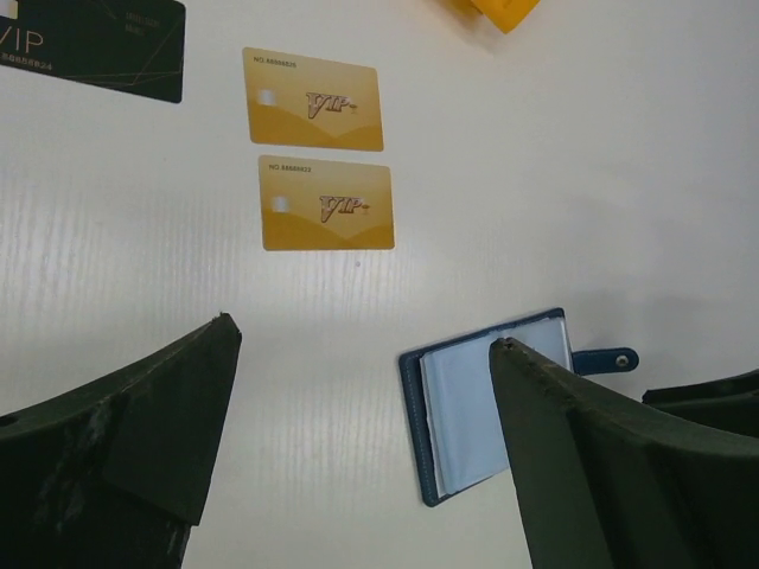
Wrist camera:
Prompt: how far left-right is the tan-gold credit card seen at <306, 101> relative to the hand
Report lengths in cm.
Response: 3.8 cm left

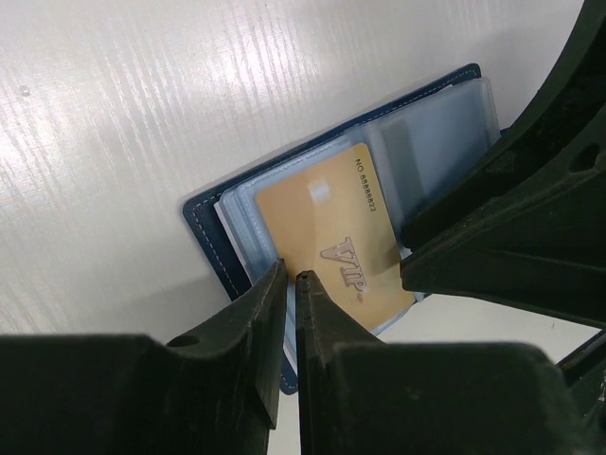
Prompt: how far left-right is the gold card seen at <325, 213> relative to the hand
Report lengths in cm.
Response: 1.5 cm right

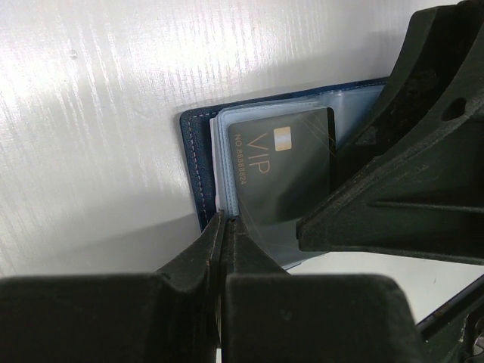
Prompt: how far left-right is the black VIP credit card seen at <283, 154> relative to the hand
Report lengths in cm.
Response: 2.5 cm right

